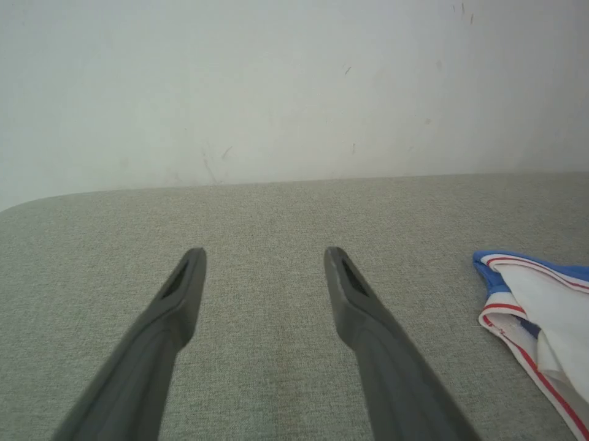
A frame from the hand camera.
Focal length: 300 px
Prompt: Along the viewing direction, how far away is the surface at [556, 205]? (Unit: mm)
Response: 337 mm.

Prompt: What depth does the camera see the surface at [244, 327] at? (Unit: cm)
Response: 21 cm.

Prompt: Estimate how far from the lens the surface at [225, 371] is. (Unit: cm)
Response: 19 cm.

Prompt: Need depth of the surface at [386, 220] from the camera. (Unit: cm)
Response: 32 cm.

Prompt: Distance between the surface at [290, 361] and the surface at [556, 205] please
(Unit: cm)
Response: 34 cm.

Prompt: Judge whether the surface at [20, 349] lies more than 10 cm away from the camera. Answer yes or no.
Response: Yes.

